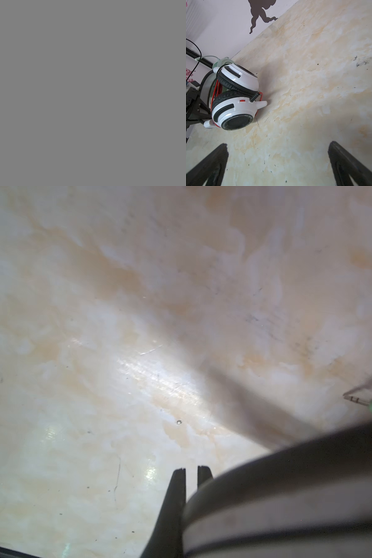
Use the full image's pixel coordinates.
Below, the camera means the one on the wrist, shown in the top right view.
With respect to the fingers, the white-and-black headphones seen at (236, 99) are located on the left.
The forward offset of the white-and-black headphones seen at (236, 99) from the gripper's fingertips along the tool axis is 12 cm.
